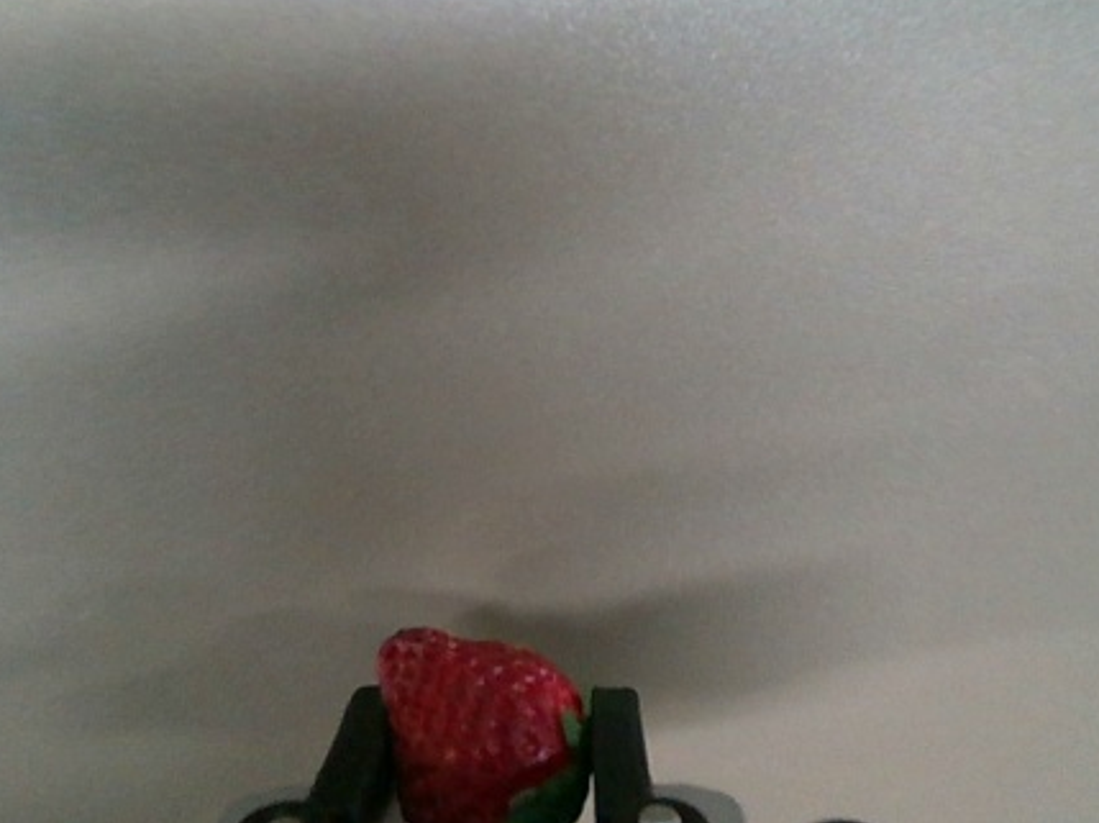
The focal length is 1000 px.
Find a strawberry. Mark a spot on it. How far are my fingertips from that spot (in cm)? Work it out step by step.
Where the fingertips would meet: pixel (497, 742), depth ≈ 16.4 cm
Strawberry: pixel (485, 711), depth ≈ 13.2 cm
Forward = object depth − fingertip depth = 13.2 − 16.4 = -3.2 cm
Right of the fingertips ≈ 0.1 cm
Down from the fingertips ≈ -1.6 cm
Total distance = √(forward² + right² + down²) = √((-3.2)² + 0.1² + (-1.6)²) = 3.6 cm
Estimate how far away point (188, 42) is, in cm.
13.6
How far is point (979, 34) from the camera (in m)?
0.14
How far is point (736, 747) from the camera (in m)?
0.18
